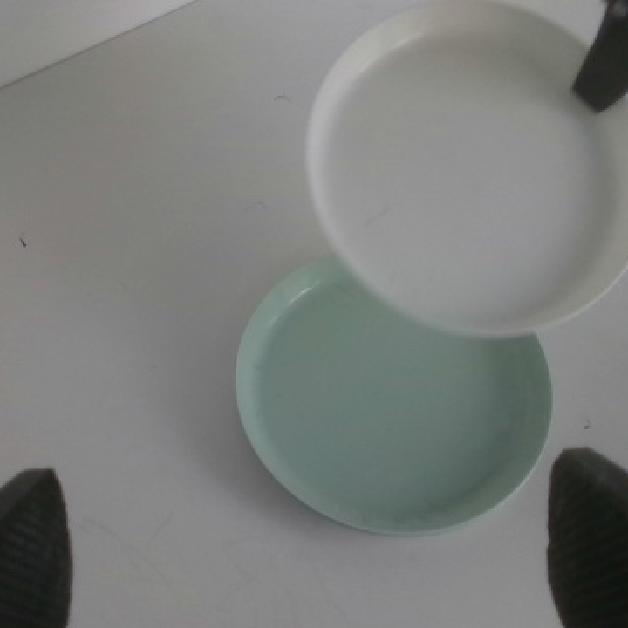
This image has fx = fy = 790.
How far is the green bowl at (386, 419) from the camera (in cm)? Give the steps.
Actual size ≈ 18.4 cm
Edge pixels: (239, 352), (532, 466)
Size in the image = √((532 - 239)² + (466 - 352)²) = 314 px
Distance = focal length × actual size / size in the image = 790 × 18.4 / 314 = 46.3 cm
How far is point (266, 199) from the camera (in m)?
0.606
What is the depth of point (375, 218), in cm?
40.5
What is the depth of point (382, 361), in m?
0.520
